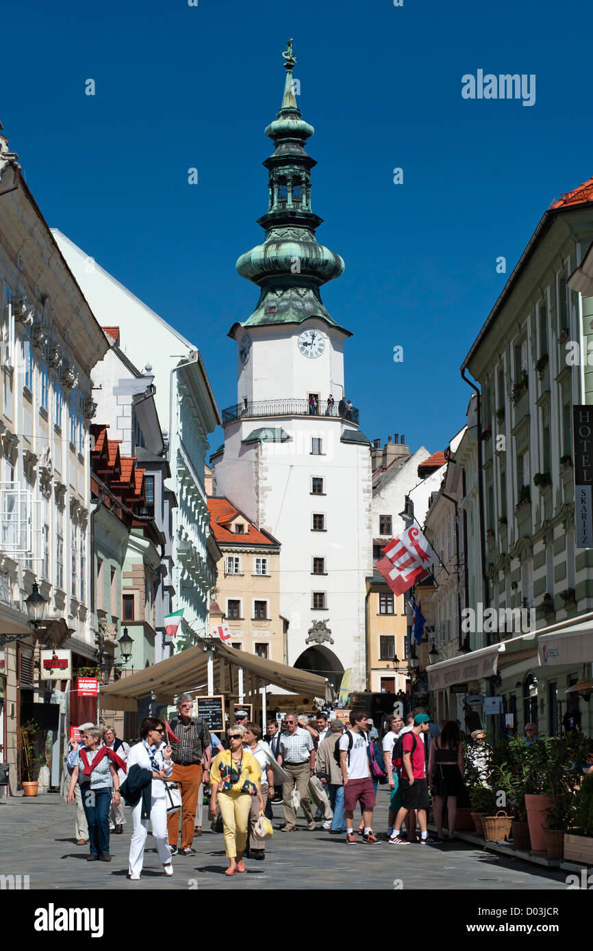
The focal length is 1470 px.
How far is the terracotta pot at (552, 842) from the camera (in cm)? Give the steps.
Edge pixels: (554, 829), (553, 860)
Physical size ≈ 31.9 cm
Size in pixels = √((554 - 553)² + (860 - 829)²) = 31 px
Distance from the camera = focal length × physical size / size in pixels = 1470 × 31.9 / 31 = 1512.7 cm
